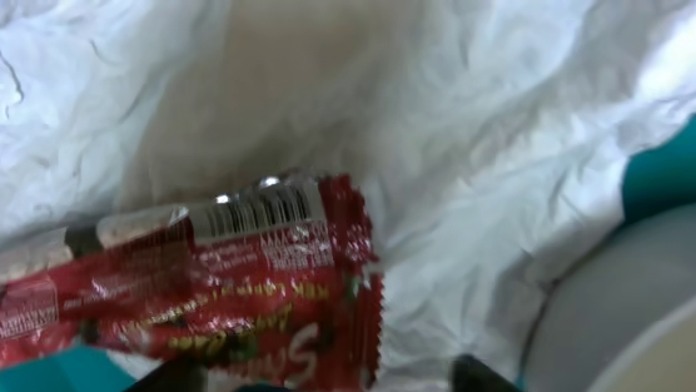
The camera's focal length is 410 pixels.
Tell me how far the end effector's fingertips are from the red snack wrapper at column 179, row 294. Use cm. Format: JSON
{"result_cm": 4}
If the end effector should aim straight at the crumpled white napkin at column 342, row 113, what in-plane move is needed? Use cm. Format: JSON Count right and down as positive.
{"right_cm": 0, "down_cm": -5}
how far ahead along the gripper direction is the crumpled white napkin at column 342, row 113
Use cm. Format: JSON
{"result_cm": 4}
